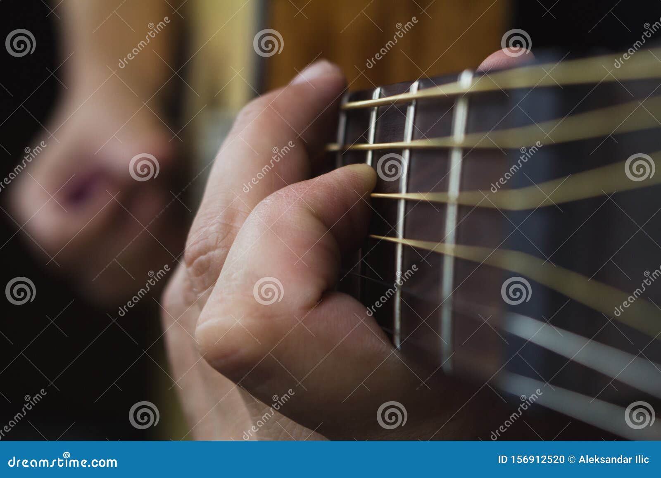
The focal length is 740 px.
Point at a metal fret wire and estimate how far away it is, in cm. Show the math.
Pixel: (451, 221)
Edges: (445, 372), (461, 72)
Apparent span = sqrt((461 - 445)**2 + (372 - 72)**2) = 300 px
Real span ~ 4.5 cm
Depth = focal length * real span / apparent span = 740 * 4.5 / 300 = 11.1 cm
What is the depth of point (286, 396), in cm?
13.3
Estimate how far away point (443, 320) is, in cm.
11.4
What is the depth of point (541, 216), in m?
0.103
